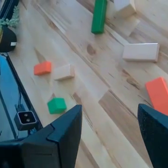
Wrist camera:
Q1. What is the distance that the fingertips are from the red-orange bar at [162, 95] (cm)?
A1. 15.8 centimetres away.

